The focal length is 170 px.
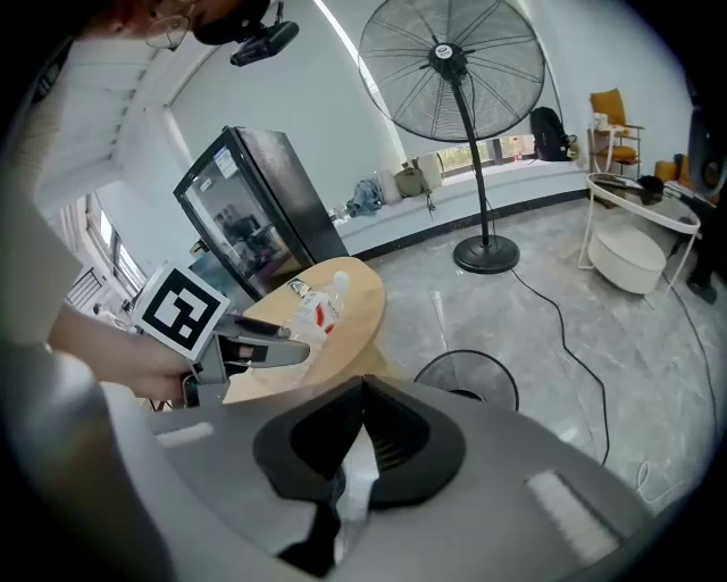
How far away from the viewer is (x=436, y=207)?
116.2 cm

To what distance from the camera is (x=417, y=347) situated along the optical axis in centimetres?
72.5

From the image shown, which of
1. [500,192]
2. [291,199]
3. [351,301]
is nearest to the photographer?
[351,301]

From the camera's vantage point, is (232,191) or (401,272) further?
(401,272)

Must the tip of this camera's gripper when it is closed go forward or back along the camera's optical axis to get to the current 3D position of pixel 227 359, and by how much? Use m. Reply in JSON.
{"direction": "forward", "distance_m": 0.041}

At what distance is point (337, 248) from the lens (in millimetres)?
946

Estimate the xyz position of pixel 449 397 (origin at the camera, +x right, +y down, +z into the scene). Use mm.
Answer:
(44, 50, 71)

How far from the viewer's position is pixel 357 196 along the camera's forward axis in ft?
3.986

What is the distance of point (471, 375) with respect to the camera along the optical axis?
20.92 inches

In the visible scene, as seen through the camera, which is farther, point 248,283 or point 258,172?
point 248,283

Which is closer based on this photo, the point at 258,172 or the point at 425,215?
the point at 258,172

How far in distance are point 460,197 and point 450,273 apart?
2.139 feet

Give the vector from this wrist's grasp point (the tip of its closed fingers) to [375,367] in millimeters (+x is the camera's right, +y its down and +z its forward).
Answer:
(41, 101, 237)

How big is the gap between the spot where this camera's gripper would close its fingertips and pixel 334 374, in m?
0.180

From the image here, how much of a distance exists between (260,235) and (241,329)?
59.2cm

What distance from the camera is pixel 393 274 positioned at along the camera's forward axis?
1.205 m

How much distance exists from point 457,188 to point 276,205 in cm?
122.1

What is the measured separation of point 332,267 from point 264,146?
56.9cm

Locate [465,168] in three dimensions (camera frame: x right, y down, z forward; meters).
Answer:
(0.910, -1.079, 1.154)

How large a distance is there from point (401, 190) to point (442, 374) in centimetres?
116.3

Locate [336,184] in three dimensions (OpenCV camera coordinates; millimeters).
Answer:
(-191, -929, 1314)

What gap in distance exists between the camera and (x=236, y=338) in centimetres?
14.4

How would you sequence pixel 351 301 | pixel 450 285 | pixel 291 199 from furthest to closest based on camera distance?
pixel 450 285 → pixel 291 199 → pixel 351 301

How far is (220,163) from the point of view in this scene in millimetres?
416

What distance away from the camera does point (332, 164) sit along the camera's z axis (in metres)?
1.209

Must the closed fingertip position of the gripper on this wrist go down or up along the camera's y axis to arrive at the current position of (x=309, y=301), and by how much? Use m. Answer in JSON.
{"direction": "up", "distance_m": 0.041}

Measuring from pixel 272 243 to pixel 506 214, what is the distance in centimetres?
172.2
